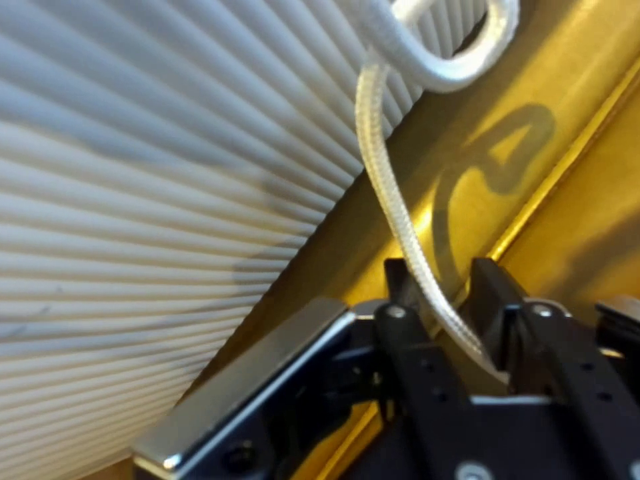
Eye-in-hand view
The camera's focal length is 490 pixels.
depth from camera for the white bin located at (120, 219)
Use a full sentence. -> From where the picture was taken, the white bin located at (120, 219) is about 12.0 cm away.
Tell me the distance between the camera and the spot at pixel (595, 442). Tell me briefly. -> The depth of the spot at pixel (595, 442) is 7.3 cm.
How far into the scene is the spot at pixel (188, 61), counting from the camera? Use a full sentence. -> Along the camera's viewing axis, the spot at pixel (188, 61) is 10.2 cm out.
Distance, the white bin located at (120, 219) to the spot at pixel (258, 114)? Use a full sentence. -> From the white bin located at (120, 219) to the spot at pixel (258, 114) it is 4.3 cm.
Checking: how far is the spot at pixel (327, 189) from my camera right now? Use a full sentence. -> The camera sees the spot at pixel (327, 189) at a depth of 18.7 cm.
